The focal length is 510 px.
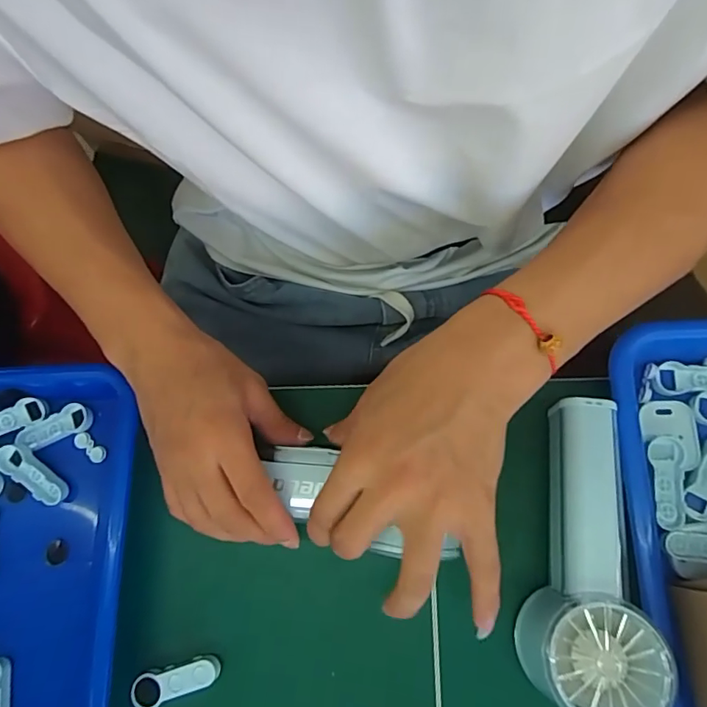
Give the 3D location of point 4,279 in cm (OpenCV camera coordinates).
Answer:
(-48.4, -10.2, 68.5)

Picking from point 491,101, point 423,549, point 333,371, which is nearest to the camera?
point 491,101

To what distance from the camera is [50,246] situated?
287mm

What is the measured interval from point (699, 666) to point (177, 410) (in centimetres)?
28.9

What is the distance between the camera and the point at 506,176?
24.1 centimetres

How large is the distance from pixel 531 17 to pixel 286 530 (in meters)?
0.25

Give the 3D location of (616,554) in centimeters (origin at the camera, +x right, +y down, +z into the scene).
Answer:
(12.9, 9.9, 25.5)

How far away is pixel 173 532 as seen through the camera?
12.66 inches

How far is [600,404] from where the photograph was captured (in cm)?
27.9

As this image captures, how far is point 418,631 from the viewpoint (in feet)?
1.05

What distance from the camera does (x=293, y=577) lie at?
0.34 m

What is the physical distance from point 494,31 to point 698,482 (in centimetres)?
26.0

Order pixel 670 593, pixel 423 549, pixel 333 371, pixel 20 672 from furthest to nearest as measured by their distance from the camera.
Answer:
pixel 333 371 > pixel 20 672 > pixel 670 593 > pixel 423 549

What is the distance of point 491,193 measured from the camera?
0.839 feet

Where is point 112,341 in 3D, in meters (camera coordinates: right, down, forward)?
(-0.138, -0.007, 0.287)

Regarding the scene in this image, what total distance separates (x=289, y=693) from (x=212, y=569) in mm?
89

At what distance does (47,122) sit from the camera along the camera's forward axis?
0.29 m

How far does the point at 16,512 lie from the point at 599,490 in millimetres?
350

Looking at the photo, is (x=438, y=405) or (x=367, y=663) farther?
(x=367, y=663)

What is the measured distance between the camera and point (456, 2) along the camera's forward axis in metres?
0.17

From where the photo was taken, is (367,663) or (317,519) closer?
(317,519)

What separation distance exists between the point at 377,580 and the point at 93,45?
329 mm

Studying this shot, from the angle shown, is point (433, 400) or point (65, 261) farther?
point (65, 261)
